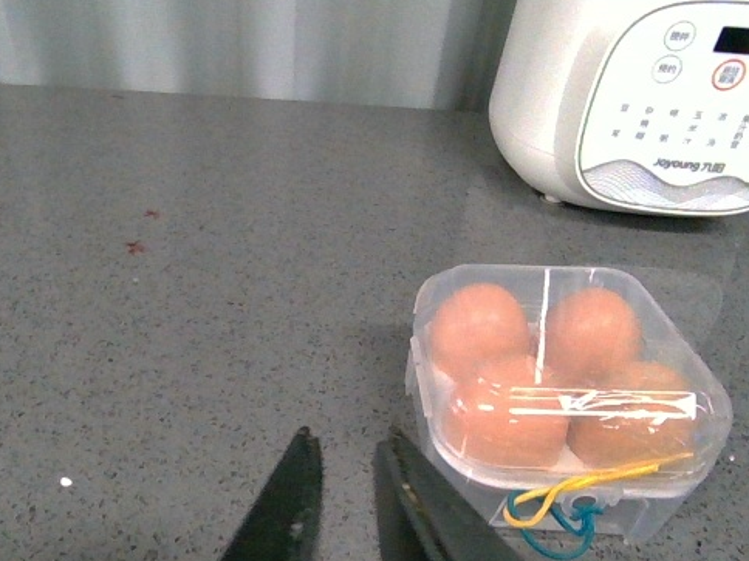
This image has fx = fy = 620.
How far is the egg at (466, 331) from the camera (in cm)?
26.3
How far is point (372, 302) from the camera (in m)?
0.353
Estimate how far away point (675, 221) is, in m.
0.467
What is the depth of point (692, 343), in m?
0.340
